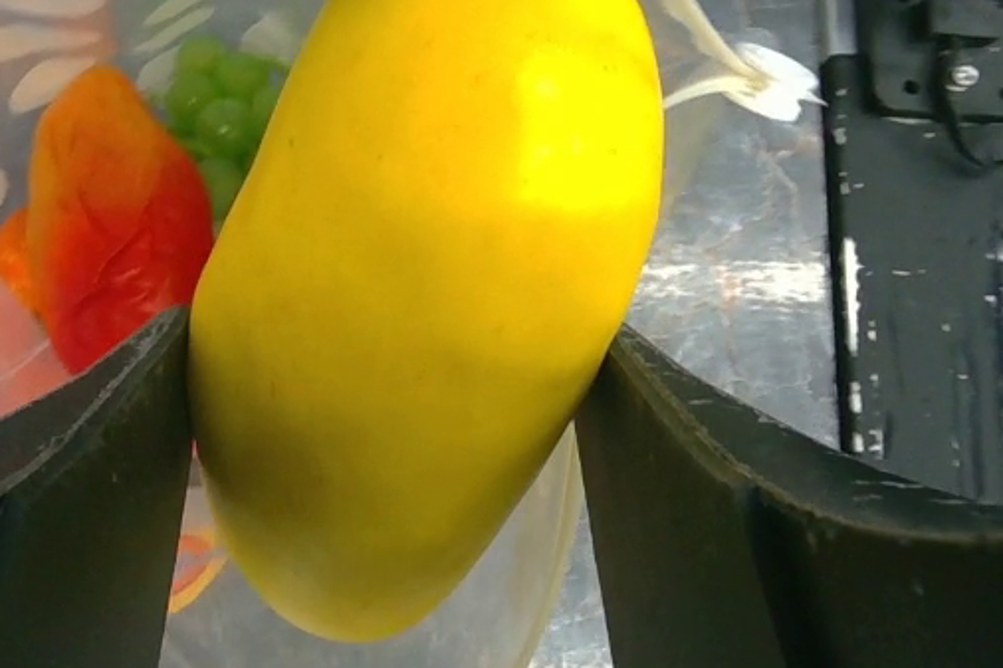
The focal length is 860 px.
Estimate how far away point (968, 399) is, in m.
0.323
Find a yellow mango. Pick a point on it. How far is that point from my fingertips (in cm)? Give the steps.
Where the fingertips would meet: pixel (391, 325), depth ≈ 14.9 cm
Yellow mango: pixel (421, 276), depth ≈ 10.0 cm
Ahead = object depth - fingertip depth = 10.0 - 14.9 = -4.9 cm
Right of the fingertips ≈ 0.4 cm
Down from the fingertips ≈ -1.2 cm
Total distance = √(ahead² + right² + down²) = √((-4.9)² + 0.4² + (-1.2)²) = 5.1 cm
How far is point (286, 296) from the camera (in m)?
0.110
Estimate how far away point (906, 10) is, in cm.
34.8
